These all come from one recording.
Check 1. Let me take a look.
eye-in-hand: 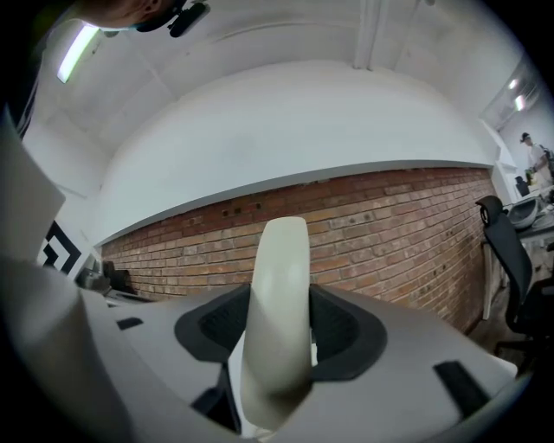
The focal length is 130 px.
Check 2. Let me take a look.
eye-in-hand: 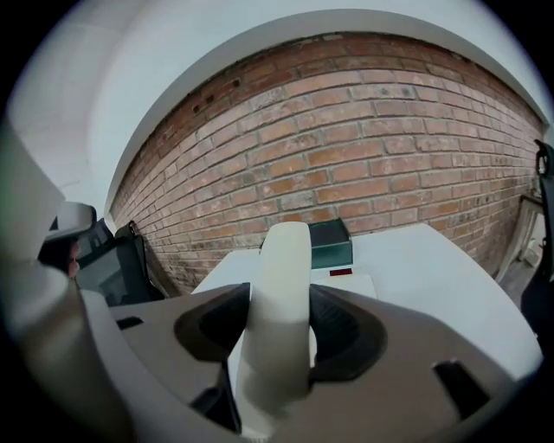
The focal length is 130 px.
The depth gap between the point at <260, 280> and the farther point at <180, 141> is 35.5 cm.
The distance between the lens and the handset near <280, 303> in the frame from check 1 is 8.1 cm.
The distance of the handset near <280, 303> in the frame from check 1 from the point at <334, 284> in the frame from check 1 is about 57.5 cm.
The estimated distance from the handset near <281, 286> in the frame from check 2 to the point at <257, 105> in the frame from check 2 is 49.7 cm.
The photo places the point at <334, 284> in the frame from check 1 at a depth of 54.1 cm.
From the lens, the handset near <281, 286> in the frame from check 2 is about 8.6 cm away.
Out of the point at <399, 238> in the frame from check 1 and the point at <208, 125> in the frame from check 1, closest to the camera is the point at <399, 238> in the frame from check 1.
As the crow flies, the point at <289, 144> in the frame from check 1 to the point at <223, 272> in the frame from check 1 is 73.7 cm.
